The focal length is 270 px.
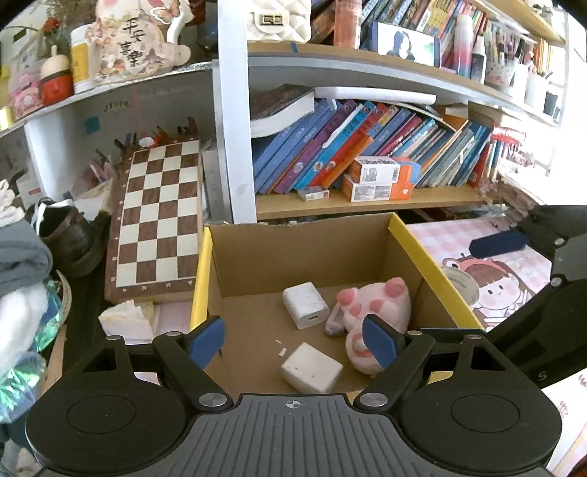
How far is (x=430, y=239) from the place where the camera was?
49.9cm

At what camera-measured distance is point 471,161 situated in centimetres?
59.1

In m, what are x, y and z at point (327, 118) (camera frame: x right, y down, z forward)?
(0.061, -0.252, 0.468)

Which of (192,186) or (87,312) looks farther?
(192,186)

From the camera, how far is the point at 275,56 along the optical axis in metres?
0.40

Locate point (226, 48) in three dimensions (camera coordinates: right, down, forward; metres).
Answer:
(-0.091, -0.274, 0.284)

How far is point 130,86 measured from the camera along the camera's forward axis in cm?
48.8

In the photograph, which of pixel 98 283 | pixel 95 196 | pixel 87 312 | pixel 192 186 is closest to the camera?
pixel 87 312

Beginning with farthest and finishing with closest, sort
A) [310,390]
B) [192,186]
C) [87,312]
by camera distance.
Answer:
1. [192,186]
2. [87,312]
3. [310,390]

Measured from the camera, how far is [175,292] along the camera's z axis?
323mm

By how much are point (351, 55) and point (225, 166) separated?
26.8 cm

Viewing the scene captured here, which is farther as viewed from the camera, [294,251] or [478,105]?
[478,105]

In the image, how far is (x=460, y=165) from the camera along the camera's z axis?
0.60 meters

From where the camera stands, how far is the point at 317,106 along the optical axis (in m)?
0.45

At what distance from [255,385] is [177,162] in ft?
1.16

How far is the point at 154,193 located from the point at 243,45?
0.26 meters

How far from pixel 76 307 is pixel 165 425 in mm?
367

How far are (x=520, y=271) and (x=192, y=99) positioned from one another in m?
0.82

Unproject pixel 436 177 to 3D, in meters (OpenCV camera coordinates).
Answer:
(0.350, -0.186, 0.595)

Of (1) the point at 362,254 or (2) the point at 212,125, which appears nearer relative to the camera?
(1) the point at 362,254

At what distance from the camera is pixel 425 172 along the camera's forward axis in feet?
1.90

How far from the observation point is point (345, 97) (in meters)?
0.36

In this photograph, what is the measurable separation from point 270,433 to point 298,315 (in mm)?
272
